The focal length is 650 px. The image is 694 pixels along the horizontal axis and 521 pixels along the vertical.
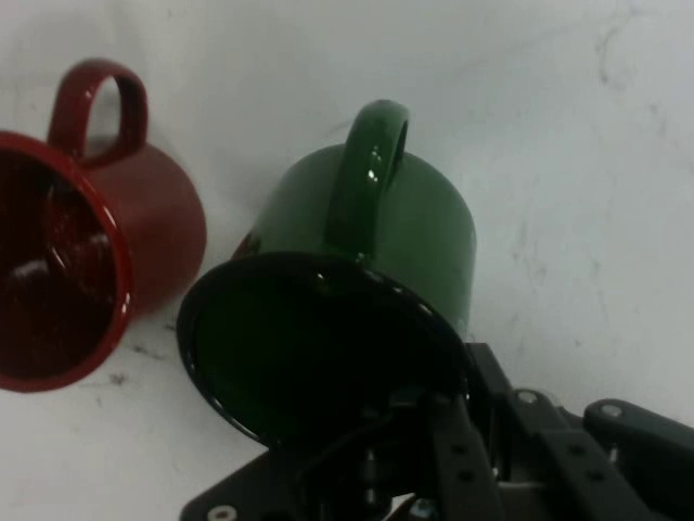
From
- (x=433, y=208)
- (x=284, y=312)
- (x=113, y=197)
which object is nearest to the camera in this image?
(x=433, y=208)

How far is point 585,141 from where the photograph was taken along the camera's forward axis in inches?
10.81

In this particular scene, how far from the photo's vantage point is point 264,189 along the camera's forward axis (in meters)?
0.303

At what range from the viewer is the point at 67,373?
0.243m

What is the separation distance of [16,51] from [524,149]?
235 mm

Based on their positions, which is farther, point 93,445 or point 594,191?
point 93,445

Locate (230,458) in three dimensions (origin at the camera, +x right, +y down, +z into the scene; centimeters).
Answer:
(-6.1, 10.3, 34.1)

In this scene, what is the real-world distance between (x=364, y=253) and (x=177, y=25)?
19.3cm

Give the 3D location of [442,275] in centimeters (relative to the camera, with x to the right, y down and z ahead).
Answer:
(2.4, 0.4, 16.7)

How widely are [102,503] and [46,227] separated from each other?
0.507 ft

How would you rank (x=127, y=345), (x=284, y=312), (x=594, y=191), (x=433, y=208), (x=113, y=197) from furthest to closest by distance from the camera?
(x=127, y=345)
(x=594, y=191)
(x=113, y=197)
(x=284, y=312)
(x=433, y=208)

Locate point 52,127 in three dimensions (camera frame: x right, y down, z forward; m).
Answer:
(-0.109, -0.049, 0.245)

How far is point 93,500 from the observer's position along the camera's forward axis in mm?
362

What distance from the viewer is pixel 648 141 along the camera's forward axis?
0.890 ft

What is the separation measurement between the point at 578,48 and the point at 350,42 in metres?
0.093

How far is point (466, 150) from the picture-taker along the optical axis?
0.283 meters

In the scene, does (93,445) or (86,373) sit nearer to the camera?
(86,373)

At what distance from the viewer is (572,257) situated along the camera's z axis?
28.6 cm

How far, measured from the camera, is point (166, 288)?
0.889 ft

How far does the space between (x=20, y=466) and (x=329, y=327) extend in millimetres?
247

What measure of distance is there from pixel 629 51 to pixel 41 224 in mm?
274

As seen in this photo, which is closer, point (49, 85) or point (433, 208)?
point (433, 208)

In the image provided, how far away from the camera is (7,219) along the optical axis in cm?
29.8
